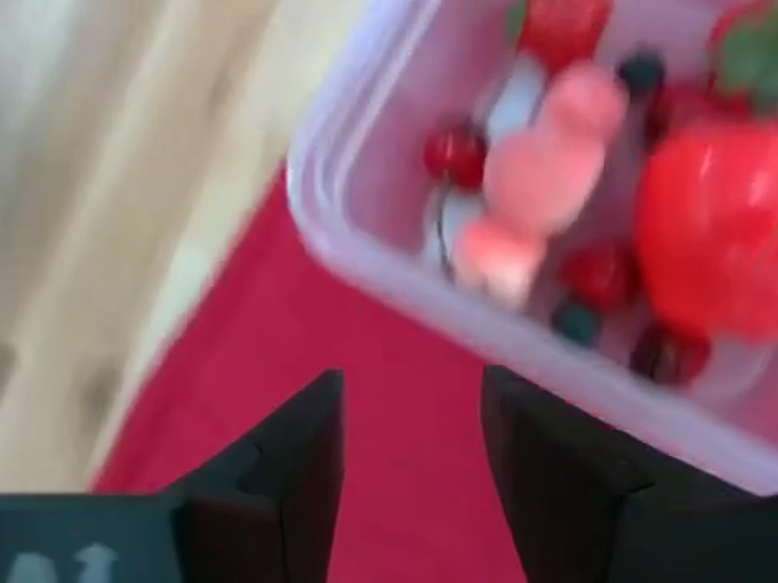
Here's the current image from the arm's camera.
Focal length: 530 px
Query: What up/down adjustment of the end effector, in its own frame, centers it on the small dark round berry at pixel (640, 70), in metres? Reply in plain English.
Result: In the gripper's own frame, the vertical correction needed to align with the small dark round berry at pixel (640, 70) is 0.067 m up.
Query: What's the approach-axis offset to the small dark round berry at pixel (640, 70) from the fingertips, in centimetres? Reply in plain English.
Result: In the pointing direction, the distance still to close between the jaws and the small dark round berry at pixel (640, 70) is 9.1 cm.
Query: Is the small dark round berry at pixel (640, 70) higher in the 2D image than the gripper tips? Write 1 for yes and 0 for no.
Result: 1.
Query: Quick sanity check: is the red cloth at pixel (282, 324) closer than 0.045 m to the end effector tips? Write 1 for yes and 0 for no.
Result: 0
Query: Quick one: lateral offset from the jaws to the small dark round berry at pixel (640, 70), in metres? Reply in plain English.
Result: The left/right gap between the gripper fingers and the small dark round berry at pixel (640, 70) measures 0.081 m to the right.
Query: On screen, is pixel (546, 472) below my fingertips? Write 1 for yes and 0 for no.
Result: 1.
